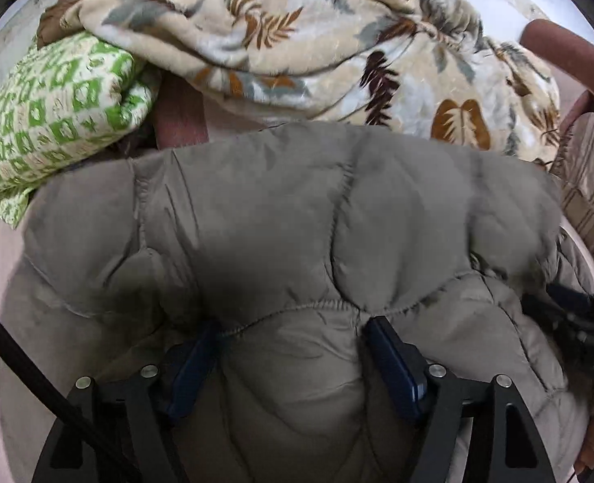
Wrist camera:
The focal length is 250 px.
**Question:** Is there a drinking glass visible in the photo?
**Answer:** No, there is no drinking glass visible in the photo.

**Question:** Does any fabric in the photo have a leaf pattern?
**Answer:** Yes, a cream-coloured fabric has a leaf pattern.

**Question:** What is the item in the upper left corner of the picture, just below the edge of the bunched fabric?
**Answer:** A green-and-white patterned cushion

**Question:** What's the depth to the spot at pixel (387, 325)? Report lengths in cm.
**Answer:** About 9.9 cm

